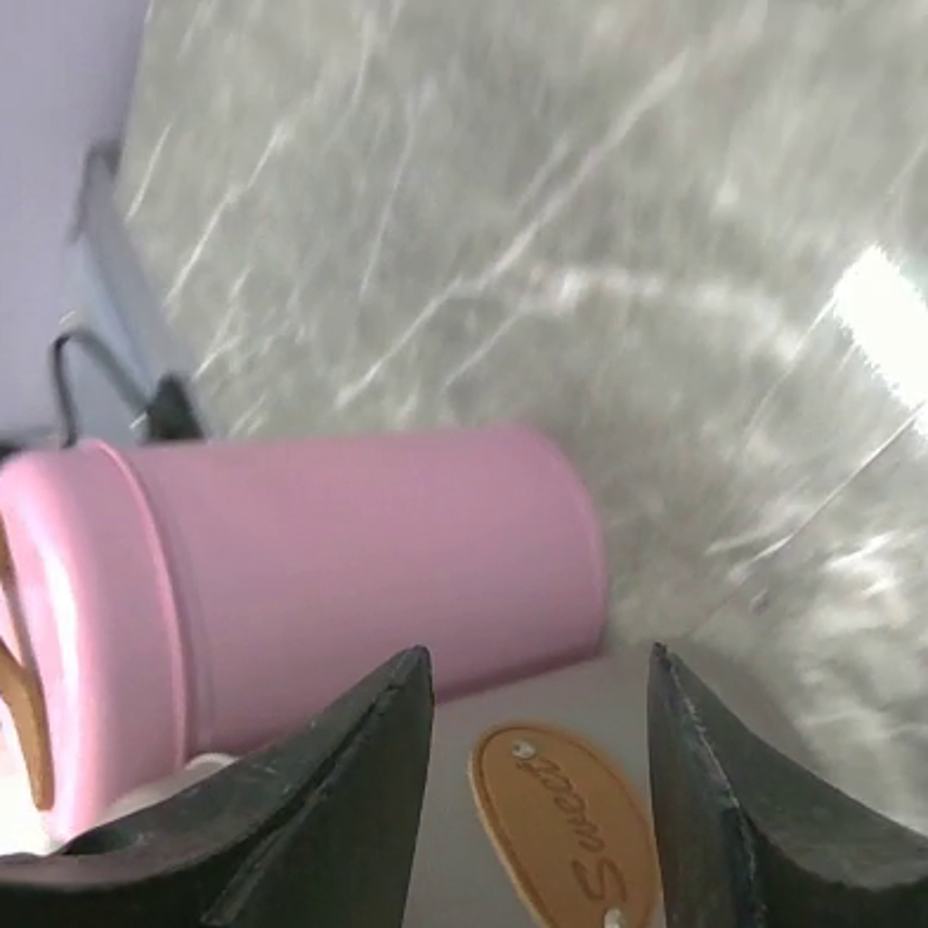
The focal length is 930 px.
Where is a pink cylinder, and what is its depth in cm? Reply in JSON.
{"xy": [206, 591], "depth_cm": 22.3}
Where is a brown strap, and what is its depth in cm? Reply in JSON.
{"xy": [17, 681], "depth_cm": 23.4}
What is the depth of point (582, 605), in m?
0.306
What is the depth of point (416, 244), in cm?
36.7
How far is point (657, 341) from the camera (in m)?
0.279
